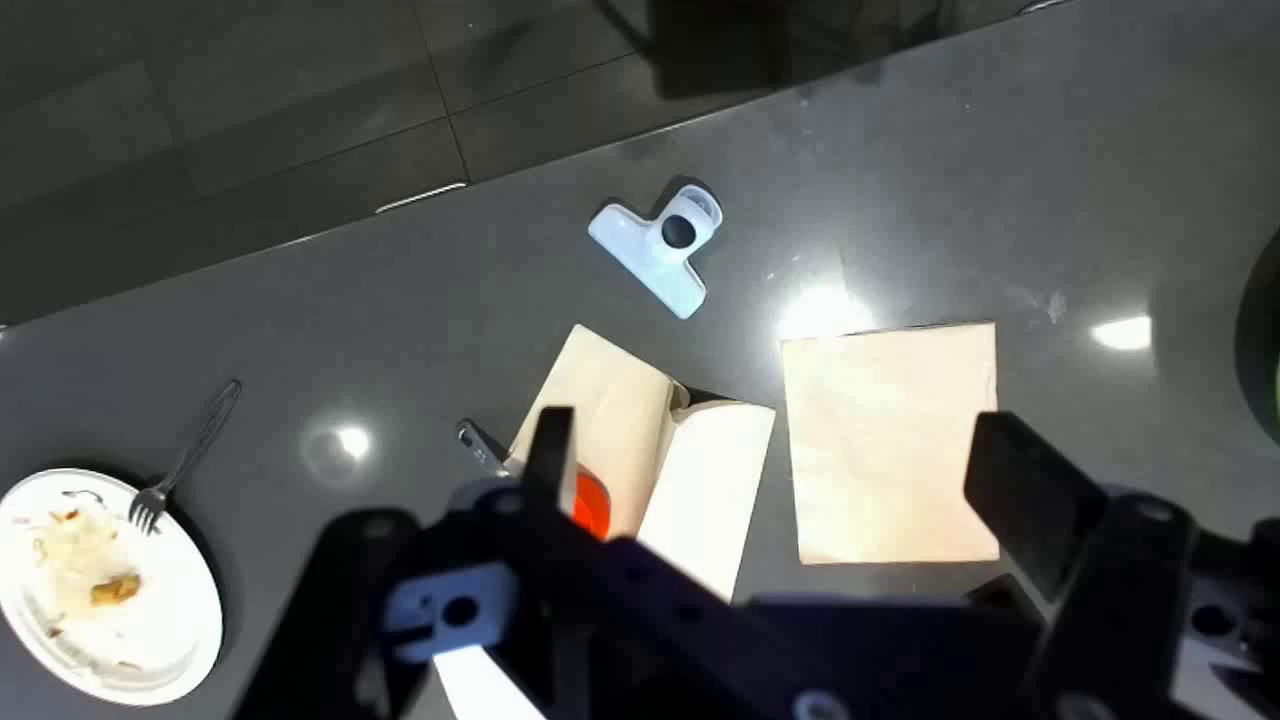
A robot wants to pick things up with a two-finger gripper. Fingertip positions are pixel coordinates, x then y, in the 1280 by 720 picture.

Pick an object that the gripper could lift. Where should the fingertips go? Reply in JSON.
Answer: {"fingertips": [[639, 191], [705, 277]]}

